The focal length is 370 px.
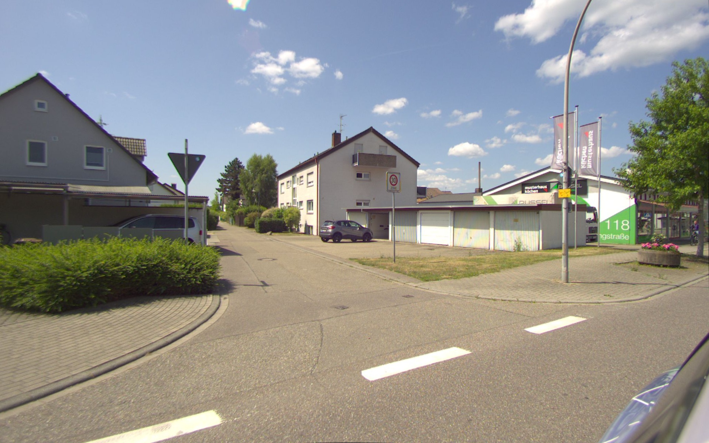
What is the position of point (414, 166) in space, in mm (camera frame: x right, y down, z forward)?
(6903, -5228, 39225)

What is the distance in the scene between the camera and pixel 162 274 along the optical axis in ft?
23.6

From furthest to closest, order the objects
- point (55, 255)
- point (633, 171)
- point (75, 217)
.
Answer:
point (75, 217), point (633, 171), point (55, 255)

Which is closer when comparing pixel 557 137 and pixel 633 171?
pixel 633 171

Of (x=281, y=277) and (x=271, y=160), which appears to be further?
(x=271, y=160)

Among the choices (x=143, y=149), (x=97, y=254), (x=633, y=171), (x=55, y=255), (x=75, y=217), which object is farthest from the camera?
(x=143, y=149)

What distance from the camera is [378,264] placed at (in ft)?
40.4

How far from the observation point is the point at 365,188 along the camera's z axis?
122ft

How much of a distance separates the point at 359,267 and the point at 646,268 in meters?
9.28

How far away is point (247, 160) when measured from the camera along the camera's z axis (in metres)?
65.8

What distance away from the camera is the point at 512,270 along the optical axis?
35.7 ft

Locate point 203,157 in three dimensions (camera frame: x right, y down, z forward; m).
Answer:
(-3.57, -1.40, 8.94)

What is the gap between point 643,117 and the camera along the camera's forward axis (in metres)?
16.4

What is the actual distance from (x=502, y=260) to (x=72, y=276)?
12023mm

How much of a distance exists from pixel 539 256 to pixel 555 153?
844 cm

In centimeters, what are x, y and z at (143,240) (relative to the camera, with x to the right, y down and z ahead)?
(-491, 52, 870)

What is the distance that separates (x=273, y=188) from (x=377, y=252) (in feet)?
161

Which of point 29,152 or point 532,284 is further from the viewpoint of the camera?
point 29,152

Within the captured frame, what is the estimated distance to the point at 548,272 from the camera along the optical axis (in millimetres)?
10704

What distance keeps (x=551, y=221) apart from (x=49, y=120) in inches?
1119

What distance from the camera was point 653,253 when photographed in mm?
12879

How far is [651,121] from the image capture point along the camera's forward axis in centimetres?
1611

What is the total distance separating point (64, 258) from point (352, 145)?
104ft
